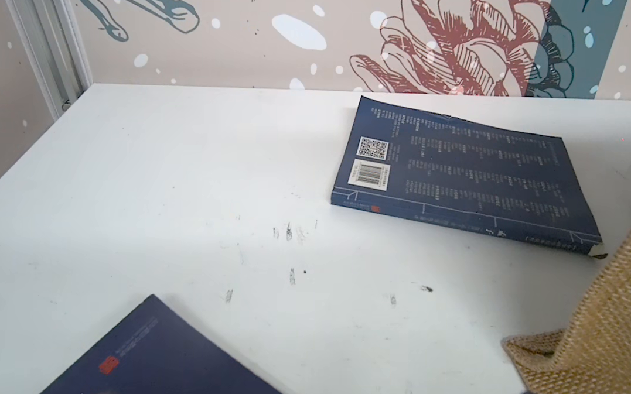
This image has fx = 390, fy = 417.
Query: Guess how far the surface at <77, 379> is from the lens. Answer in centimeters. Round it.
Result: Around 17 centimeters
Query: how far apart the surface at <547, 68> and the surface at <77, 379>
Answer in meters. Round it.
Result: Around 0.53 meters
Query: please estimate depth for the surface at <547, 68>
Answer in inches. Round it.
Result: Around 19 inches
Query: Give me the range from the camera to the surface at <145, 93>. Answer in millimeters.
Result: Around 427 millimeters
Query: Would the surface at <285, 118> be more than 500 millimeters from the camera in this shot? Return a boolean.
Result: False
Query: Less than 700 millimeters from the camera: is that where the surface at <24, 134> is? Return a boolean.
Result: True
